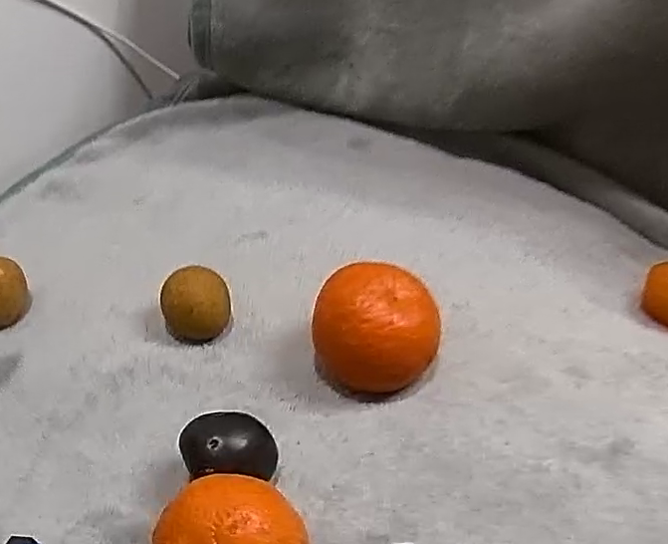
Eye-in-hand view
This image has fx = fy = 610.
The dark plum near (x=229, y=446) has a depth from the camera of 6.1 in.
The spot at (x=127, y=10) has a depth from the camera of 13.7 in.
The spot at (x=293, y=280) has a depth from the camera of 9.2 in.
